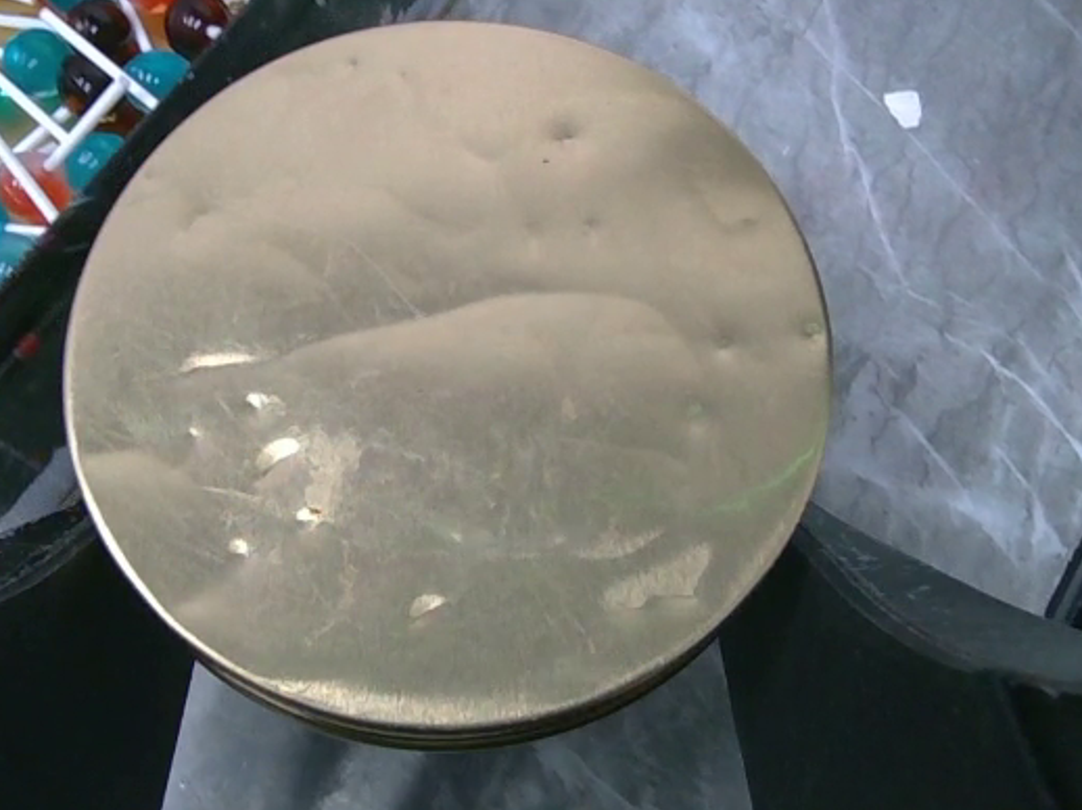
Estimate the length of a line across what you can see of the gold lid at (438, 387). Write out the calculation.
Actual span ≈ 8.0 cm
Opposite edges: (185, 640), (708, 118)
Span in the image = √((708 − 185)² + (640 − 118)²) = 739 px
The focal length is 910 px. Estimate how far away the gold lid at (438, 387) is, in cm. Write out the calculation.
Depth = focal length × actual span / span in the image = 910 × 8.0 / 739 = 9.9 cm
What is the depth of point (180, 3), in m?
0.193
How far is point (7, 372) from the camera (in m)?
0.138
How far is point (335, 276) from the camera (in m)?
0.097
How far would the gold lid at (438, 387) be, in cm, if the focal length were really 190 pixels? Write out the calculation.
Depth = focal length × actual span / span in the image = 190 × 8.0 / 739 = 2.1 cm
